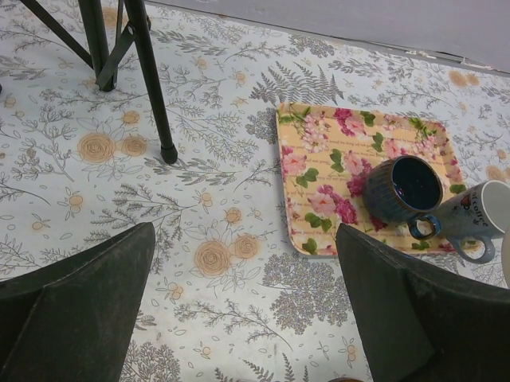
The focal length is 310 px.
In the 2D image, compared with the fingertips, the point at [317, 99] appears higher.
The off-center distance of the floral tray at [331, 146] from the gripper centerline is 12 cm to the right.
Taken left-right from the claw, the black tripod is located 15 cm to the left.
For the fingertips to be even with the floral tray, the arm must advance 25 cm.
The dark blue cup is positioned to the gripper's right.
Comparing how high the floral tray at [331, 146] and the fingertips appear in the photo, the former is higher.
